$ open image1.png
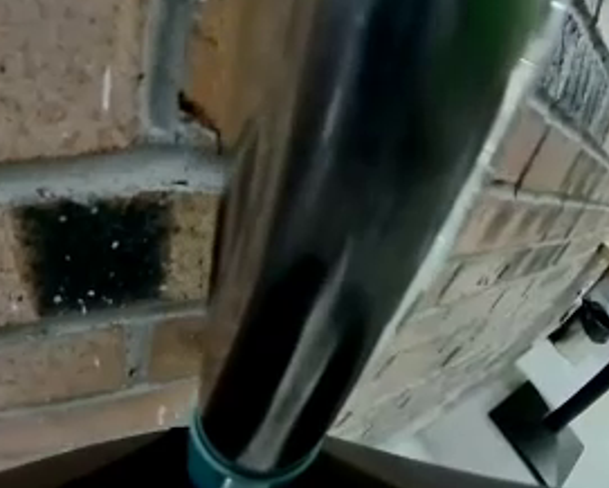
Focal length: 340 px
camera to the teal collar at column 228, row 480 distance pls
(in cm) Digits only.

6.6

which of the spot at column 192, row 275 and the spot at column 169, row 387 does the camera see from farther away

spot at column 169, row 387

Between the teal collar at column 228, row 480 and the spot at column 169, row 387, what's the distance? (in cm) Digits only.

11.7

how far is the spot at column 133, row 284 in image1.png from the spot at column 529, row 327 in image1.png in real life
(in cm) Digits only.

106.8

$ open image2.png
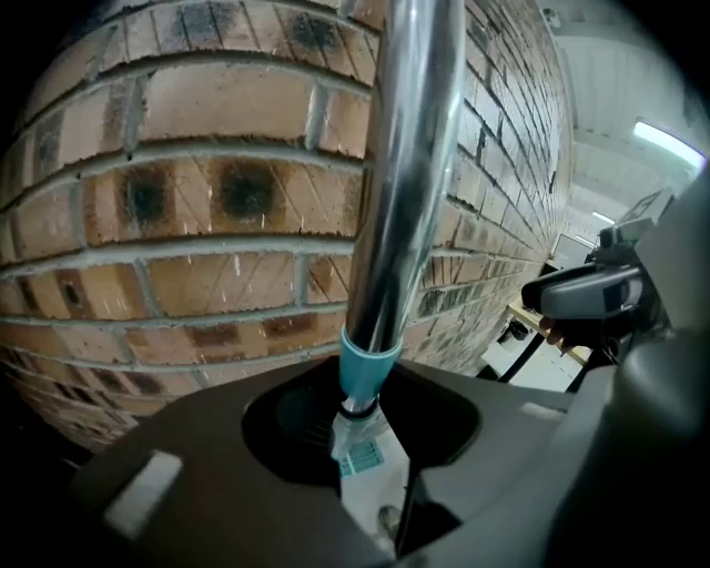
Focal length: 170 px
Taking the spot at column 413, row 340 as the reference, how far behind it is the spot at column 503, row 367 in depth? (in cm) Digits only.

98.0

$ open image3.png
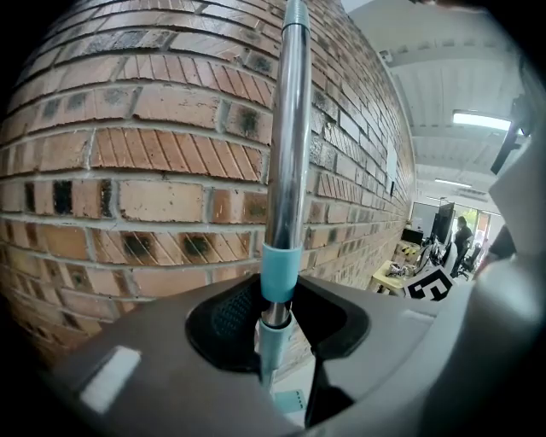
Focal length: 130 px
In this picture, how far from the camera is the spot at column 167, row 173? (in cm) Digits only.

12.4

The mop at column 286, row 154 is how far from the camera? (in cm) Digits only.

6.4

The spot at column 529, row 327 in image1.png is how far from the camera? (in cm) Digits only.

89.2

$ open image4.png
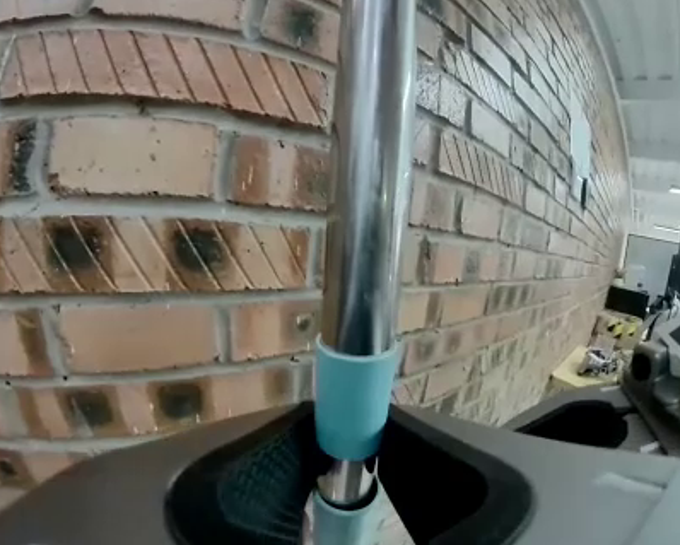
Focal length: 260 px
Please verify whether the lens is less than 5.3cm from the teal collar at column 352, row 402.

no

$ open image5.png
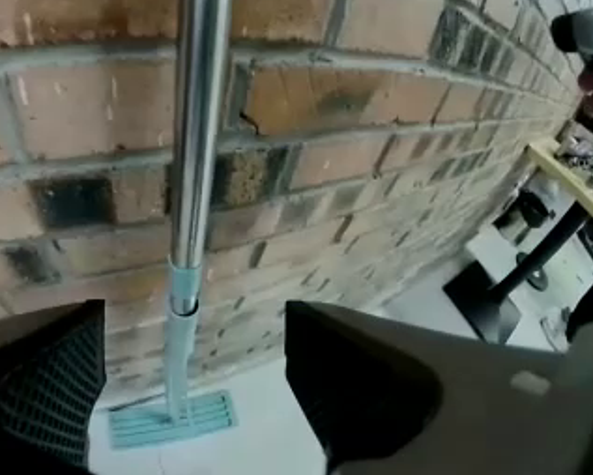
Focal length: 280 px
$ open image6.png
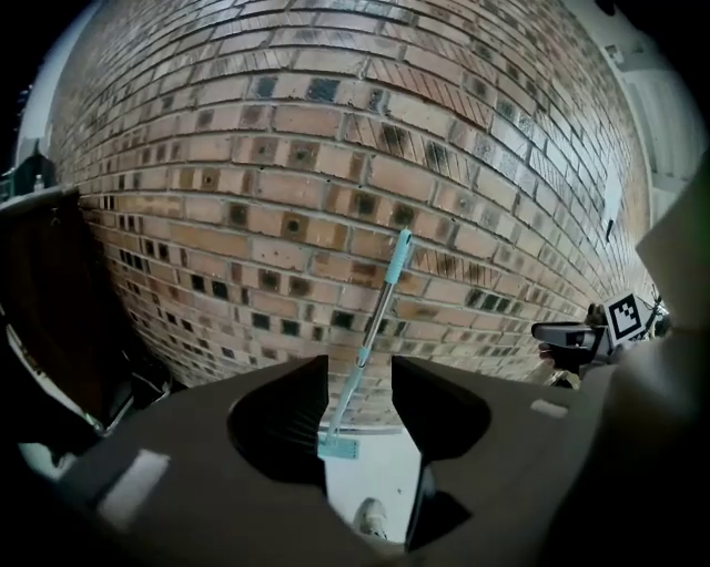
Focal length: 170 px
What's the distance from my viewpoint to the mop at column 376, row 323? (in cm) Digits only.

34.7

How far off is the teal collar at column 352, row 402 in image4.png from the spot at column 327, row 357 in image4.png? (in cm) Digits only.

1.6

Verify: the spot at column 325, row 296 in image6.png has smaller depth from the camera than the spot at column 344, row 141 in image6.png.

no

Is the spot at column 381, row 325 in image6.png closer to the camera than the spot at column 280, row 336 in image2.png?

no

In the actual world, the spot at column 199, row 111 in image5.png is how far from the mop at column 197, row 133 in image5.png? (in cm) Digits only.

1.1

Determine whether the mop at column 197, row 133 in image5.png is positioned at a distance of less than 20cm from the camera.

yes

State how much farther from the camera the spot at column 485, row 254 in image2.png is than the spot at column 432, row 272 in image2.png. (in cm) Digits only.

6.8

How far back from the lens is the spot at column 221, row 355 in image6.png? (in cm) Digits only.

43.3

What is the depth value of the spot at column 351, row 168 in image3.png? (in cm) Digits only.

32.2

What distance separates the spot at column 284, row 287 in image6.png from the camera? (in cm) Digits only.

33.0

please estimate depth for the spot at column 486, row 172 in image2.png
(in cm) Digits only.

17.8

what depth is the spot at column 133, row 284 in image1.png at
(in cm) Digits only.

11.1

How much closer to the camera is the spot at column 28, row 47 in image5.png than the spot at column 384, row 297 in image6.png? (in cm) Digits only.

26.5

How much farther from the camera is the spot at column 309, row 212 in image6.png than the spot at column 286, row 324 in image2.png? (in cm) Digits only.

12.1

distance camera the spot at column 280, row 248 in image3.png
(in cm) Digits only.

7.3

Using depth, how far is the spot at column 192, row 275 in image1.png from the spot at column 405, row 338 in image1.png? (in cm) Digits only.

24.8

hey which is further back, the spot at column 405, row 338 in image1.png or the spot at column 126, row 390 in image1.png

spot at column 405, row 338 in image1.png

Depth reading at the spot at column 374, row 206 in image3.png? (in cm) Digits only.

49.6

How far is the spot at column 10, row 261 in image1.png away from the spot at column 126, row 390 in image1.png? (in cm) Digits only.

9.8

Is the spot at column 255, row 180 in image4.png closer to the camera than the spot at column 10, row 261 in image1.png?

no

